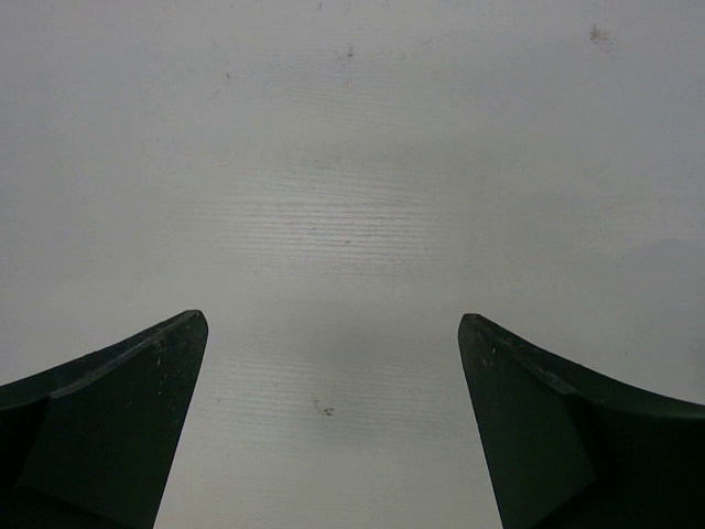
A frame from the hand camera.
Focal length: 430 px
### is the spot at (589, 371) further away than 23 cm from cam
Nope

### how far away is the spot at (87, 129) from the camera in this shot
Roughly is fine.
33 cm

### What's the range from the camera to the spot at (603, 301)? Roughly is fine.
33 cm

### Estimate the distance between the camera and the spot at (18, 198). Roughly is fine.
33 cm

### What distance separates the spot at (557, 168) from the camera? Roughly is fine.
33 cm

